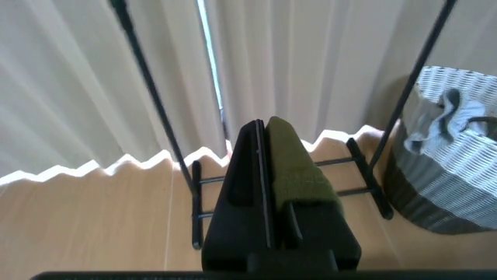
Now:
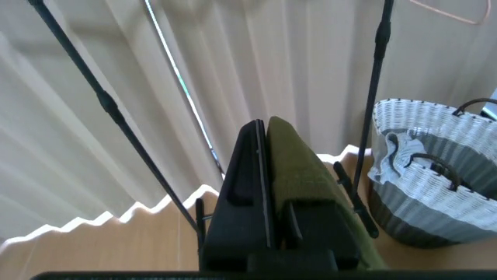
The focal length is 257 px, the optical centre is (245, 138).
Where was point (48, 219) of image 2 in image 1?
[23, 164]
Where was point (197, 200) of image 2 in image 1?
[194, 162]
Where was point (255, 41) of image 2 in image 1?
out of view
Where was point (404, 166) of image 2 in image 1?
[459, 131]
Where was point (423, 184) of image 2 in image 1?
[472, 156]
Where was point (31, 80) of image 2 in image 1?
out of view
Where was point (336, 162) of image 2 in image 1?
[351, 139]
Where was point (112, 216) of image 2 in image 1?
[97, 167]
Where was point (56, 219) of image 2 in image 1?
[32, 165]
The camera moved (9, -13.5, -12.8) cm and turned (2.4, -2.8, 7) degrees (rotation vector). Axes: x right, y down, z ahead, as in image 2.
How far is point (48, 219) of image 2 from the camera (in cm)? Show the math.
Match in image 1: (23, 164)
Lens distortion: small
Corrected for the turn = (23, 164) rotated by (-2.4, 2.8, -7) degrees = (48, 199)
Shift in y = 199 - 219 = -20 px
Pixels from centre = 199 - 138 = 61 px
Depth = (focal length * move down - pixels from centre * move ahead) / shift = (257 * (-13.5) - 61 * (-12.8)) / (-20) = (-3469.5 - (-780.8)) / (-20) = -2688.7 / (-20) = 134.4 cm
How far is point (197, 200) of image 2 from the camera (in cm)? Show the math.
Match in image 1: (194, 162)
Lens distortion: small
Corrected for the turn = (194, 162) rotated by (-2.4, 2.8, -7) degrees = (211, 178)
Shift in y = 178 - 200 = -22 px
Pixels from centre = 178 - 138 = 40 px
Depth = (focal length * move down - pixels from centre * move ahead) / shift = (257 * (-13.5) - 40 * (-12.8)) / (-22) = (-3469.5 - (-512)) / (-22) = -2957.5 / (-22) = 134.4 cm
